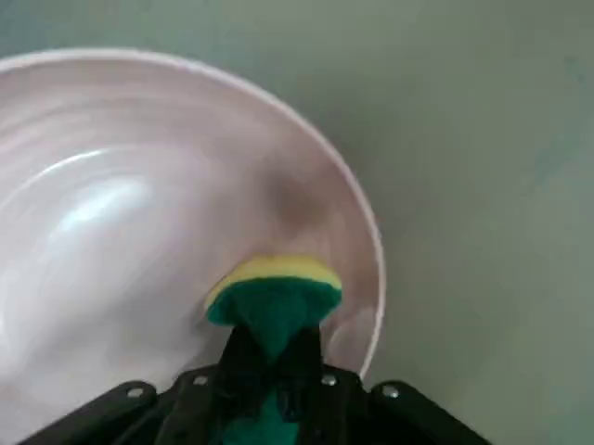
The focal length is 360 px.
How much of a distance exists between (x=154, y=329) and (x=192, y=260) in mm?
36

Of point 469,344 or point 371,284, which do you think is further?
point 469,344

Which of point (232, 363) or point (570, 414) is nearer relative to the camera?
point (232, 363)

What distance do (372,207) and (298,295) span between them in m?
0.065

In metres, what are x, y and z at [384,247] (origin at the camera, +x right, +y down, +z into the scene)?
(0.044, 0.011, 0.185)

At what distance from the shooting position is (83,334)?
5.88 inches

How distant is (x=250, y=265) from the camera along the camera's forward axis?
149 millimetres

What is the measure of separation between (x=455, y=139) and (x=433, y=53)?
0.043 metres

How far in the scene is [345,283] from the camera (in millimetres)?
165

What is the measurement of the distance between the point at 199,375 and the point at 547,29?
8.82 inches

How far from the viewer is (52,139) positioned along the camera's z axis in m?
0.128

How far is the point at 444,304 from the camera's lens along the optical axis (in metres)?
0.205

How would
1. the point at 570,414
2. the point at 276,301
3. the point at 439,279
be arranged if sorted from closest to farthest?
the point at 276,301 → the point at 439,279 → the point at 570,414

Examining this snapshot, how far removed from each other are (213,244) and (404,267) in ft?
0.330

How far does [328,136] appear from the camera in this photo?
16.3 centimetres

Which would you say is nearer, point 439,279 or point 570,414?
point 439,279

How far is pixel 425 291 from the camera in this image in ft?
0.654

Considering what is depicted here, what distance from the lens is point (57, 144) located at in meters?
0.129

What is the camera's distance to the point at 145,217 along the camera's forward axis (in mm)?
146

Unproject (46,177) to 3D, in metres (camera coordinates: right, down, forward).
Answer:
(-0.094, -0.018, 0.132)

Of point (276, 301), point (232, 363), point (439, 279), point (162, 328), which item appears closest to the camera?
point (232, 363)

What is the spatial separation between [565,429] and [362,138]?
0.880ft

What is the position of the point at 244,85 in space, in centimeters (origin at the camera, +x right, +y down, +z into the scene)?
(-1.9, -4.9, 12.5)
